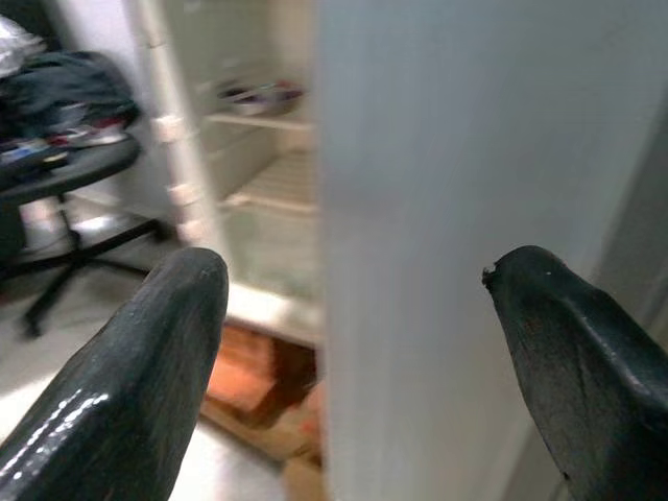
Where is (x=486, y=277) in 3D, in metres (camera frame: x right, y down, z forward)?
(0.038, 0.007, 0.104)

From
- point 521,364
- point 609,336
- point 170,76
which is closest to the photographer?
point 609,336

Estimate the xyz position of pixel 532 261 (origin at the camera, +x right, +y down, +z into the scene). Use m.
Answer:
(0.041, 0.003, 0.086)

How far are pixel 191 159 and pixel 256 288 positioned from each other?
0.32 m

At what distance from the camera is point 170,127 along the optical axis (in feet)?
2.27

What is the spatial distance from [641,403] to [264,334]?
2.825 ft

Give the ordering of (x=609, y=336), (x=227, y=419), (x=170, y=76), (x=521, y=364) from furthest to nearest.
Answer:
(x=227, y=419)
(x=170, y=76)
(x=521, y=364)
(x=609, y=336)

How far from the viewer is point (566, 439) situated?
73mm

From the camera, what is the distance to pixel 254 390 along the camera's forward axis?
922mm

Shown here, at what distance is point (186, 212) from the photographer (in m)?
0.78

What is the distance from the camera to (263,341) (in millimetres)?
896

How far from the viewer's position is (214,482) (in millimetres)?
836

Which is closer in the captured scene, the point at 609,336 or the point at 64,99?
the point at 609,336

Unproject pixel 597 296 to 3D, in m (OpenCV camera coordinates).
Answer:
(0.045, 0.008, 0.072)

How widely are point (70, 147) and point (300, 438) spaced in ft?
2.95

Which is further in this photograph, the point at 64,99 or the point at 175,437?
the point at 64,99

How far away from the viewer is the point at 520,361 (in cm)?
8.9

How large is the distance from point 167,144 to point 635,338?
73.9cm

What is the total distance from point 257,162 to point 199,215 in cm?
19.4

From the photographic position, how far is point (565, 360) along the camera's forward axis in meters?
0.07

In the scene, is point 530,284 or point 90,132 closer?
point 530,284

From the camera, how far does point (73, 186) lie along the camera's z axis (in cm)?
102.3

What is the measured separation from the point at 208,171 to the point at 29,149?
1.659 feet
